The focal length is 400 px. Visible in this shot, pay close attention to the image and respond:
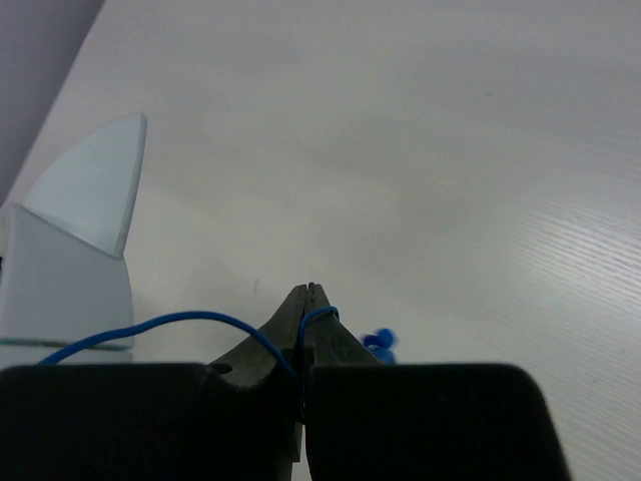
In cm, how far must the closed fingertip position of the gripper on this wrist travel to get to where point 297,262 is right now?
18.1

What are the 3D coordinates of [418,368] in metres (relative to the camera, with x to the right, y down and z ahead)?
(0.008, 0.011, 0.034)

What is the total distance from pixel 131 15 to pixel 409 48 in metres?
0.39

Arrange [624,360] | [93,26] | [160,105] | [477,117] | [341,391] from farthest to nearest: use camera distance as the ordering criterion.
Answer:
[93,26] → [160,105] → [477,117] → [624,360] → [341,391]

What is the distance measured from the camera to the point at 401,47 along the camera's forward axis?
0.34 metres

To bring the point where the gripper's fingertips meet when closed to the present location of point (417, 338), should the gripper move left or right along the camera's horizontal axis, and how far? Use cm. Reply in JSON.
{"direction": "right", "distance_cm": 7.1}

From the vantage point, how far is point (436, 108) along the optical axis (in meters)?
0.31

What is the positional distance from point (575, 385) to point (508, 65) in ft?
0.74

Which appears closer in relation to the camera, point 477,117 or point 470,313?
point 470,313

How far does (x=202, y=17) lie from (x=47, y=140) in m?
0.28

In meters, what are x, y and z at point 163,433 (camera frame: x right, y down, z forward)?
(-0.012, 0.015, 0.030)

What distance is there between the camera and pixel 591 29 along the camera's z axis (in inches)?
10.80

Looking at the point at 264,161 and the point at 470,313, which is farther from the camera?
the point at 264,161

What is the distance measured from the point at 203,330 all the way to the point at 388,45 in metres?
0.30

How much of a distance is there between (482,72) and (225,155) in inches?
9.41

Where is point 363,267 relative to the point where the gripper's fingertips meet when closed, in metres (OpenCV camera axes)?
(0.036, -0.001, 0.156)

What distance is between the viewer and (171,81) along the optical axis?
1.471ft

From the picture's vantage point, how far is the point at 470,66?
0.31 meters

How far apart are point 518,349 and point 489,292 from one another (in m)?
0.04

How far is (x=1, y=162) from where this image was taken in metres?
0.57

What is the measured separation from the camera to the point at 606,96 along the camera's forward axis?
26.1 centimetres

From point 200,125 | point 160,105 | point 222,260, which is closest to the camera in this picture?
point 222,260

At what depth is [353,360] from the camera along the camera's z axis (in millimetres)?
79

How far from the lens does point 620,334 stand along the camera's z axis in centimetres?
23.0

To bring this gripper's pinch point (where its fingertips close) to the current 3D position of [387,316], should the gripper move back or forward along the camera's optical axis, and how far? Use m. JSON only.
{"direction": "forward", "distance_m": 0.140}

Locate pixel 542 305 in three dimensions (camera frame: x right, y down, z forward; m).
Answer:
(0.140, 0.039, 0.250)

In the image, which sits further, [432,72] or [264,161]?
[264,161]
